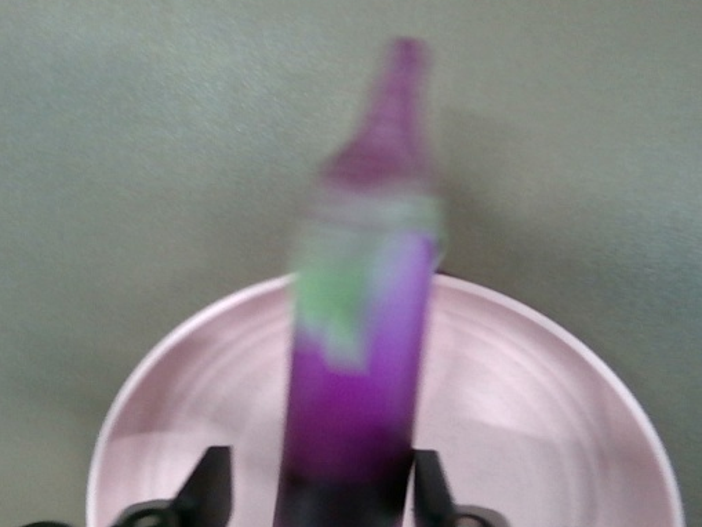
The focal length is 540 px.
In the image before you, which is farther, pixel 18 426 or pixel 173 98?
pixel 18 426

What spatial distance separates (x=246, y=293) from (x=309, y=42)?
83mm

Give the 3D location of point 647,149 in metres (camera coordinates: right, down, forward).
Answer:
(0.093, -0.036, 0.168)

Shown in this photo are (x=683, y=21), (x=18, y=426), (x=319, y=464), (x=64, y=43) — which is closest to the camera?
(x=319, y=464)

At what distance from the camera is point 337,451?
5.24 inches

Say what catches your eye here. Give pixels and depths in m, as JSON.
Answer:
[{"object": "eggplant", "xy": [357, 373], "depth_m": 0.131}]

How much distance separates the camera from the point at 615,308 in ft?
0.57

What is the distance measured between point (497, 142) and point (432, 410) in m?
0.09

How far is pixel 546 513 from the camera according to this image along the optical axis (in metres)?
0.17

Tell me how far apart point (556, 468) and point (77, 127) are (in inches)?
7.88

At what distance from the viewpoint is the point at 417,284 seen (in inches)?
5.29

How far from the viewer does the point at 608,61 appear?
16.6 centimetres

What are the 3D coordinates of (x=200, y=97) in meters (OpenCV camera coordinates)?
(-0.050, -0.056, 0.182)

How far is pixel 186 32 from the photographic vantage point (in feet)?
0.59

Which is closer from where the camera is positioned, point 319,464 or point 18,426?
point 319,464

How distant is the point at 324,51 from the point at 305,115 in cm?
2.1

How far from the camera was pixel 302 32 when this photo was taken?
0.17 metres

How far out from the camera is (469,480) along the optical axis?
17.7 cm
